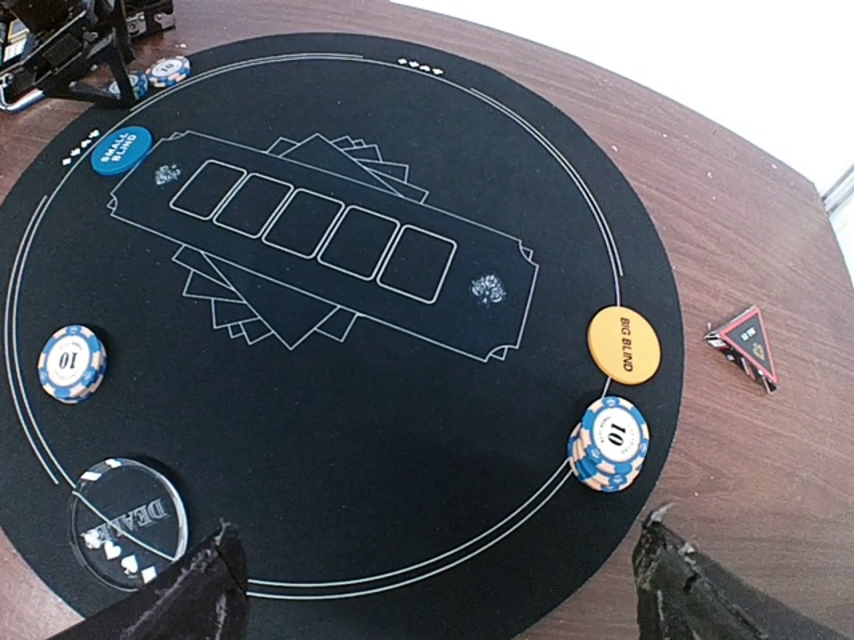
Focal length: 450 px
Input: How far does the camera sit from the orange big-blind button at (623, 344) in m?
Output: approx. 0.246 m
Input: The orange big-blind button at (623, 344), left of the hand or right of it?
Output: right
